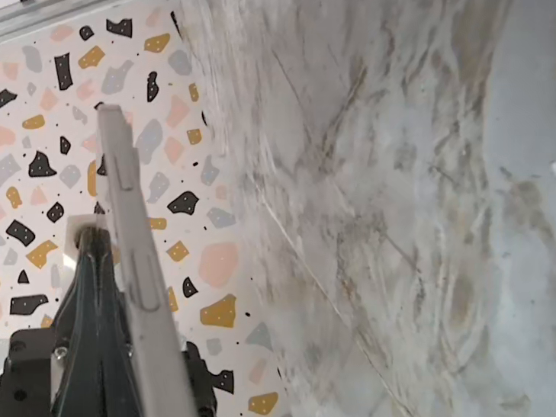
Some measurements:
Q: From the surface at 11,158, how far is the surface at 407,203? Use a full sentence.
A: A straight line from the surface at 11,158 to the surface at 407,203 would be 63.5 cm long.
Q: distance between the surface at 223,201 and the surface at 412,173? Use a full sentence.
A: As the crow flies, the surface at 223,201 to the surface at 412,173 is 52.1 cm.
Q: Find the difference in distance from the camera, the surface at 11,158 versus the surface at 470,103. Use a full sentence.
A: In this image, the surface at 11,158 is behind the surface at 470,103 by roughly 50.5 cm.
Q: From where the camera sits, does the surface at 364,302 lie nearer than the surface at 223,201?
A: Yes
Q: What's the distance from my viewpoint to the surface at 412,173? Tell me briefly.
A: The depth of the surface at 412,173 is 23.3 cm.
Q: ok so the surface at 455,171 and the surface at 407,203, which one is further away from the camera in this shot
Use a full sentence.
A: Of the surface at 455,171 and the surface at 407,203, the one sitting further away is the surface at 407,203.
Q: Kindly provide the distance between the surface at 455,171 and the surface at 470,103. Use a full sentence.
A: A string stretched from the surface at 455,171 to the surface at 470,103 would measure 2.5 cm.
